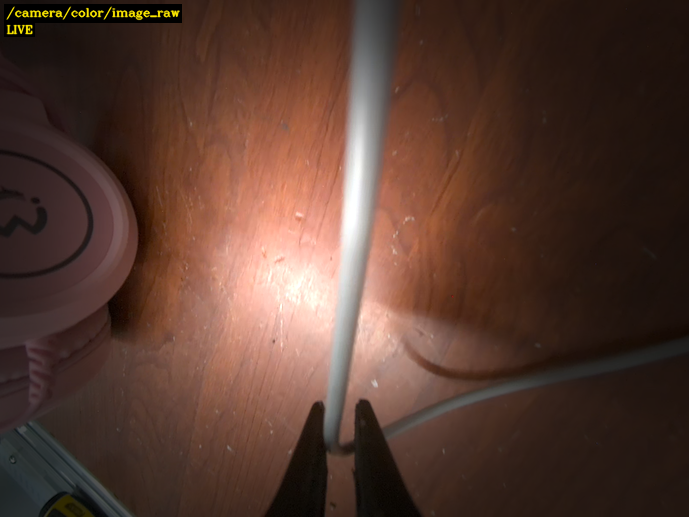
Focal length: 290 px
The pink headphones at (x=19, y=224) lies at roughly 12.0 centimetres from the camera.
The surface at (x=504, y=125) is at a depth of 9.6 centimetres.
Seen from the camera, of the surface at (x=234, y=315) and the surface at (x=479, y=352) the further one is the surface at (x=234, y=315).
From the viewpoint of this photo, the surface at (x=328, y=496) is 17.0 centimetres away.
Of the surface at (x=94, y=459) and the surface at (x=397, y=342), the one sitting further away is the surface at (x=94, y=459).
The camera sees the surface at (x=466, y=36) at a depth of 9.4 centimetres.
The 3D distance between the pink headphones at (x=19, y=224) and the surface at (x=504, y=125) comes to 19.3 centimetres.
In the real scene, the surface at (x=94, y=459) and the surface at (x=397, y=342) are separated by 32.5 centimetres, point to point.
